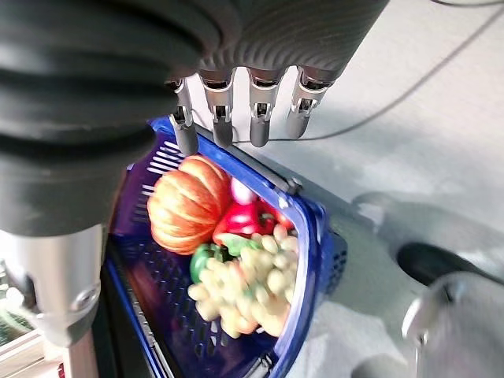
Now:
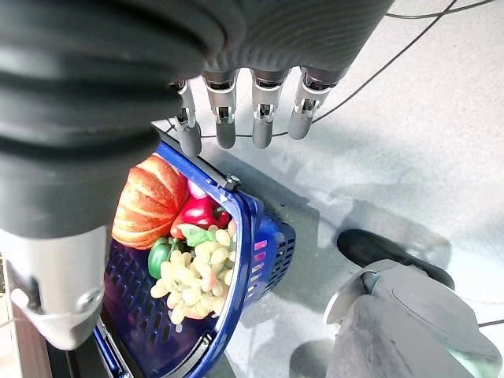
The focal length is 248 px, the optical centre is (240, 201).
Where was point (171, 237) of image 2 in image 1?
[213, 243]
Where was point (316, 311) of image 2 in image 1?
[371, 332]
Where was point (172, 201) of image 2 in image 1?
[215, 206]
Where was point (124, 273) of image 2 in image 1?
[168, 279]
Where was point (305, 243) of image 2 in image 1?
[358, 257]
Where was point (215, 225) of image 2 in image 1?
[258, 233]
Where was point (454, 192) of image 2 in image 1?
out of view
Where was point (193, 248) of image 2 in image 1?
[235, 256]
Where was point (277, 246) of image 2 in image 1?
[331, 257]
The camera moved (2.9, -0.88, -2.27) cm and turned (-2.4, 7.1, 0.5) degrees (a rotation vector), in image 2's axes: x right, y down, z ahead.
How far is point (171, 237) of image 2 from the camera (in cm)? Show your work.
Same point in image 1: (213, 243)
Lens distortion: small
Corrected for the turn = (213, 243) rotated by (2.4, -7.1, -0.5) degrees = (182, 234)
Shift in x = 182 - 171 = 11 px
Pixels from centre = 182 - 240 = -58 px
Depth = (focal length * move right - pixels from centre * move ahead) / shift = (248 * 2.9 - (-58) * (-2.27)) / 11 = (719.2 - 131.66) / 11 = 587.54 / 11 = 53.4 cm
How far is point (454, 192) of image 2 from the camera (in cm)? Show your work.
Same point in image 1: out of view, so can't triangulate
Estimated depth ~ 47.8 cm
